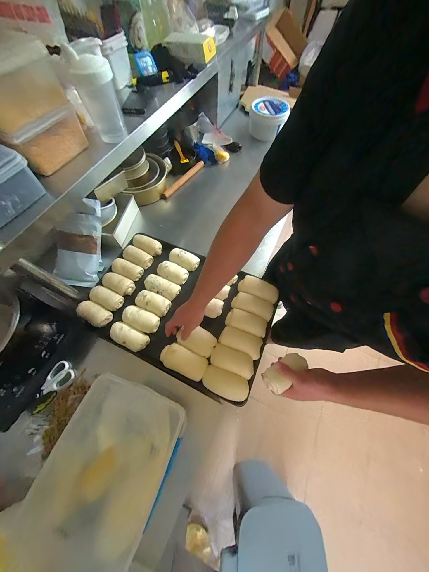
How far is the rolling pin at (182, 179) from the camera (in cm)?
89.8
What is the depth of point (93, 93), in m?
0.415
